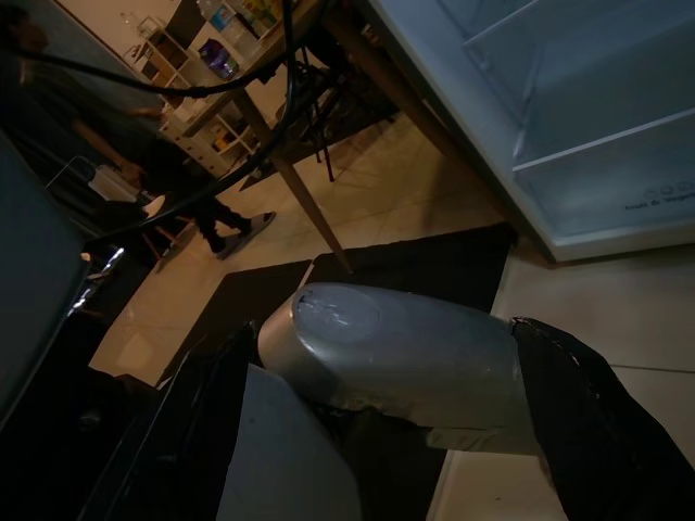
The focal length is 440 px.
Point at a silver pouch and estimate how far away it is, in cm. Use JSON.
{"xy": [397, 358], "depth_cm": 26.3}
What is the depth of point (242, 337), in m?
0.10
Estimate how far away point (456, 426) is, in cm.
28.9
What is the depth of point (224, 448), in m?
0.09
